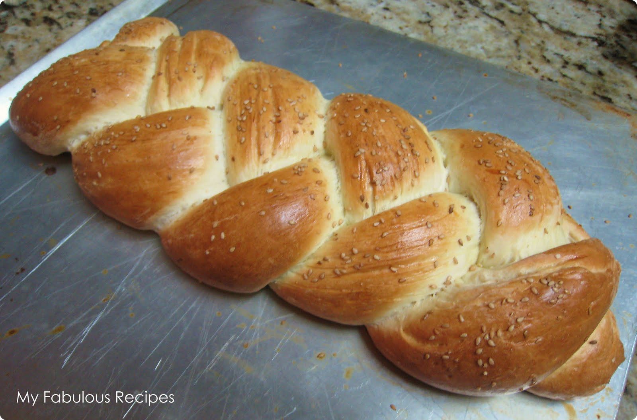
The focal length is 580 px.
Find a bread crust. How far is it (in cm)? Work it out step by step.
Pixel: (335, 209)
Opposite edges: (41, 76), (620, 343)
Span in pixels = √((620 - 41)² + (343 - 76)²) = 638 px
Real span ≈ 34.0 cm
Depth = focal length · real span / span in pixels = 580 · 34.0 / 638 = 30.9 cm
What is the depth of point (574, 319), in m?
0.277
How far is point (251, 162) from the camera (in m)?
0.313
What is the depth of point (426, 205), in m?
0.295
